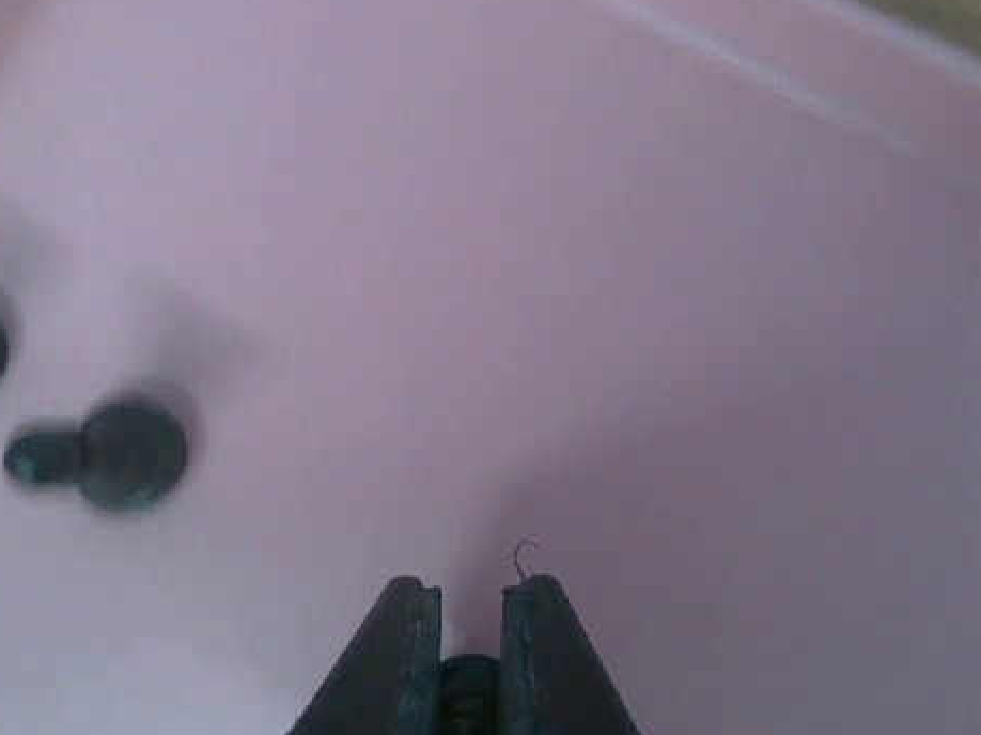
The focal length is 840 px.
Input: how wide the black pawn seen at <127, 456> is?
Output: Just about 1.2 centimeters.
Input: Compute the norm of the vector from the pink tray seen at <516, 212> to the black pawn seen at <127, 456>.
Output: It's about 5.9 centimeters.
